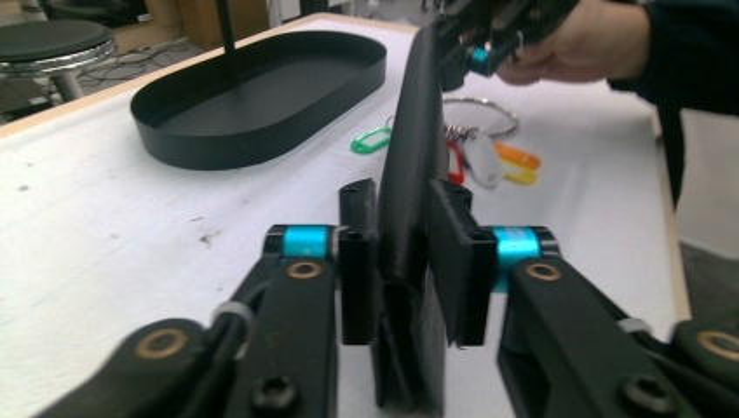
Q1. How far away does pixel (619,350) sit from the point where this was shot in cm? Leave out the unit.
A1. 5.1

Q2. How far away does pixel (405,291) sit from the point where this was shot in cm? Leave out the unit.
A2. 9.3

Q3. How far away does pixel (361,363) sit from the point where this was shot in cm? Leave out the unit.
A3. 17.2

Q4. How far away does pixel (128,54) sit from the point where this was shot in cm? Leave out the unit.
A4. 224.3

